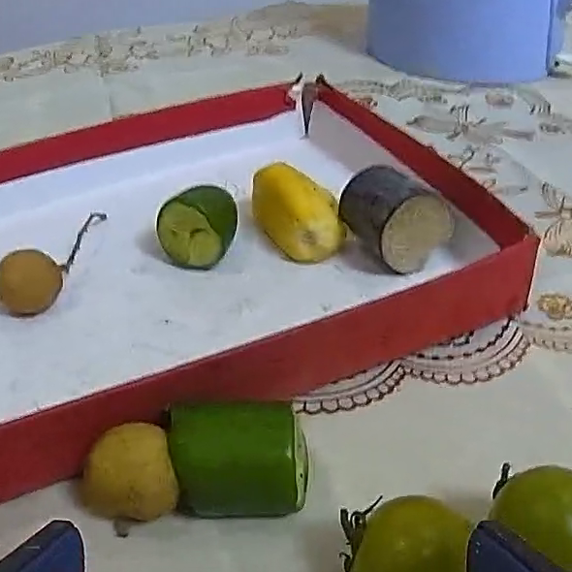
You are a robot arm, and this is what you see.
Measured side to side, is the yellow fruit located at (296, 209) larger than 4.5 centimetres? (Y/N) N
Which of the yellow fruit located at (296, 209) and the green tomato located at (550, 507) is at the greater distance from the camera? The yellow fruit
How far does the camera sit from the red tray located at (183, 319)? About 28.1 centimetres
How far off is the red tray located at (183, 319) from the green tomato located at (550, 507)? About 16.0 centimetres
